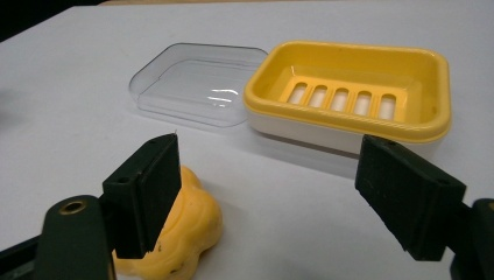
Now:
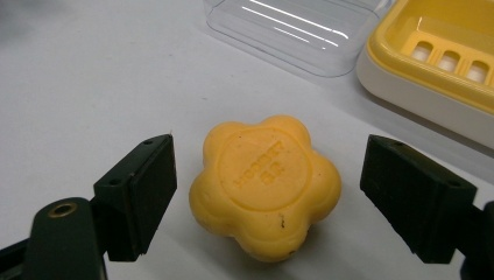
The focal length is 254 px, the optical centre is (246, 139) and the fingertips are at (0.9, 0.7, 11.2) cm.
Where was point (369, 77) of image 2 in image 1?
[254, 120]
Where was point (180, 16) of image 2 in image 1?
[115, 106]
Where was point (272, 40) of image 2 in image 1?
[184, 107]
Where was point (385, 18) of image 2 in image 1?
[252, 76]
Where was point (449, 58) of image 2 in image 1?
[322, 90]
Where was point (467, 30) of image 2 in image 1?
[326, 68]
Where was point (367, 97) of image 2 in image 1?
[261, 135]
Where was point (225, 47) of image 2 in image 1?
[149, 122]
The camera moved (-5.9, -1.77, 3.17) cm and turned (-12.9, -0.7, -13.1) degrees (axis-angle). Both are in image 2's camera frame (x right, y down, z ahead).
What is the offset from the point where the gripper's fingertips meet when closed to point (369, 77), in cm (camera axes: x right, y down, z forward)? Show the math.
Same point in image 1: (254, 120)
Lens distortion: small
Corrected for the turn = (254, 120) rotated by (12.9, 0.7, 13.1) degrees = (269, 64)
Disparity in x = 269 - 369 = -100 px
Pixels from centre = 269 - 246 = 23 px
Depth = (focal length * move right - pixels from centre * move ahead) / disparity = (254 * (-5.9) - 23 * 3.17) / (-100) = (-1498.6 - 72.91) / (-100) = -1571.51 / (-100) = 15.7 cm
Right of the camera = (x - centre x) * depth / focal length = (369 - 246) * 15.7 / 254 = 7.6 cm
Down from the camera = (y - centre y) * depth / focal length = (77 - 139) * 15.7 / 254 = -3.8 cm
From the fingertips = (right, down, depth) - fingertips = (7.6, -3.8, 15.7) - (0.9, 0.7, 11.2) = (6.7, -4.5, 4.5) cm
Between the fingers? no
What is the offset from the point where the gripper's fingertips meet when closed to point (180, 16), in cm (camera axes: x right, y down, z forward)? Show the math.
Same point in image 1: (115, 106)
Lens distortion: small
Corrected for the turn = (115, 106) rotated by (12.9, 0.7, 13.1) degrees = (128, 15)
Disparity in x = 128 - 180 = -52 px
Pixels from centre = 128 - 246 = -118 px
Depth = (focal length * move right - pixels from centre * move ahead) / disparity = (254 * (-5.9) - (-118) * 3.17) / (-52) = (-1498.6 - (-374.06)) / (-52) = -1124.54 / (-52) = 21.6 cm
Right of the camera = (x - centre x) * depth / focal length = (180 - 246) * 21.6 / 254 = -5.6 cm
Down from the camera = (y - centre y) * depth / focal length = (16 - 139) * 21.6 / 254 = -10.5 cm
From the fingertips = (right, down, depth) - fingertips = (-5.6, -10.5, 21.6) - (0.9, 0.7, 11.2) = (-6.5, -11.2, 10.4) cm
Between the fingers? no
